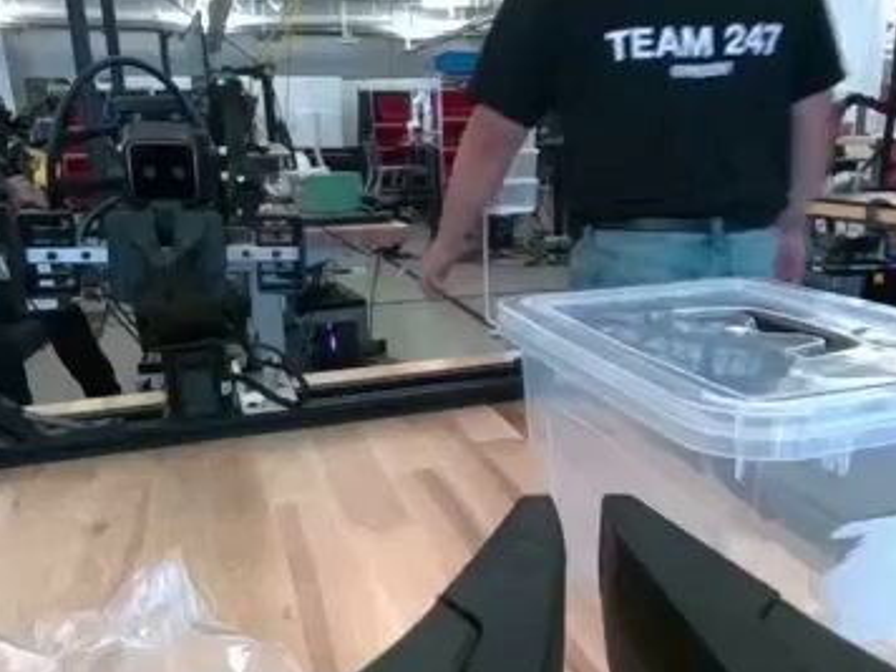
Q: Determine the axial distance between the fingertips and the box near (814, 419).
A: About 17.3 centimeters
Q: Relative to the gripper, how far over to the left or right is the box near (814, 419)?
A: 10.0 centimeters to the right
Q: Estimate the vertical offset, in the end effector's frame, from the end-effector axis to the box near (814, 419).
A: 5.2 centimeters down
